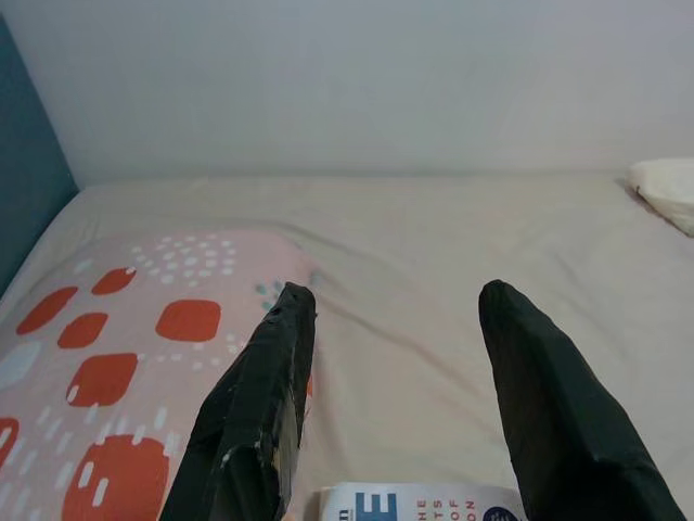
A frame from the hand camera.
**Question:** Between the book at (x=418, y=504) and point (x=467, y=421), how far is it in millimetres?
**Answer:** 131 millimeters.

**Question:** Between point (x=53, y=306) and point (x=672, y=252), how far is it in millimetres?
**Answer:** 969 millimeters.

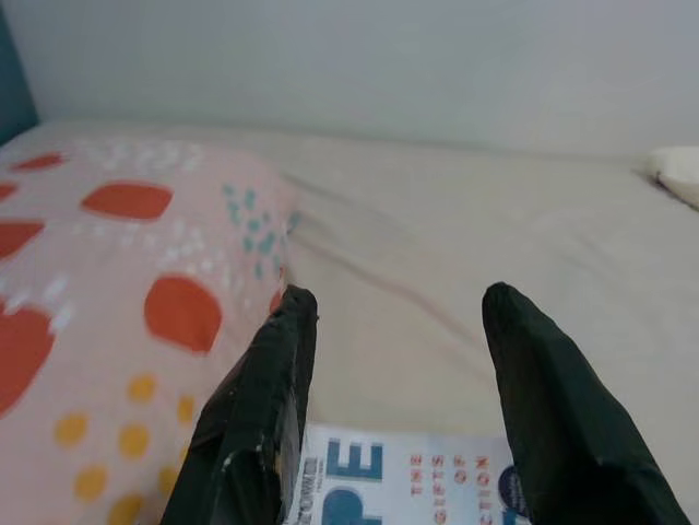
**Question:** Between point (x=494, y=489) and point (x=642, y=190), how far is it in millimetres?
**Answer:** 765 millimeters.

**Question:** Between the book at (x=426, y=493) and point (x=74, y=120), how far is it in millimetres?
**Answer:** 857 millimeters.

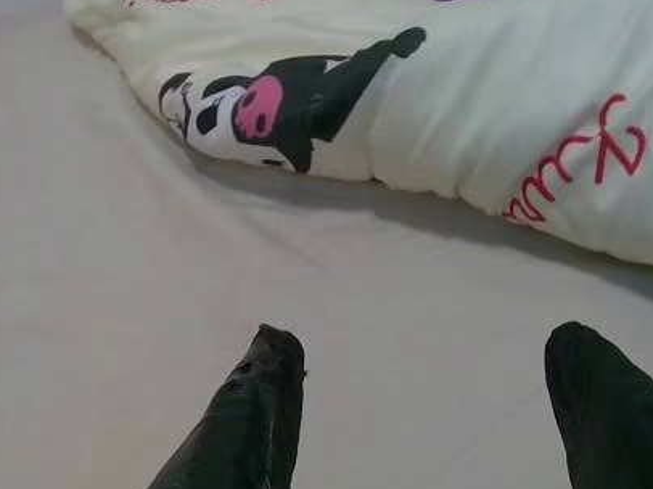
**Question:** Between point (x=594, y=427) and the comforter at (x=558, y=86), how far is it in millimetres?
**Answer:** 286 millimeters.

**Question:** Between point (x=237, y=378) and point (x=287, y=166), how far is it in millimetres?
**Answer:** 351 millimeters.

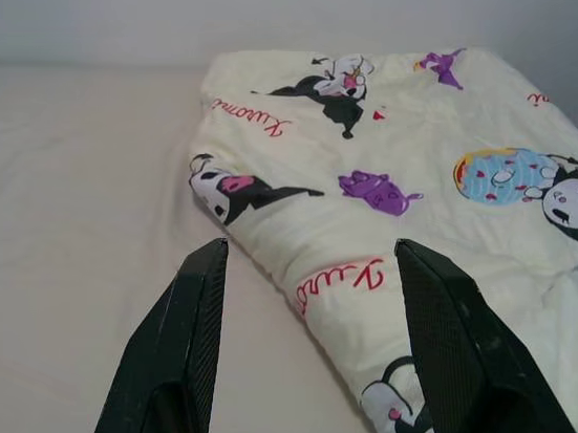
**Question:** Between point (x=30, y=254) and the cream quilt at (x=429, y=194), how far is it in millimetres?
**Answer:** 534 millimeters.

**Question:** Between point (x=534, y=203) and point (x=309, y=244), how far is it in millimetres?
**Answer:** 334 millimeters.

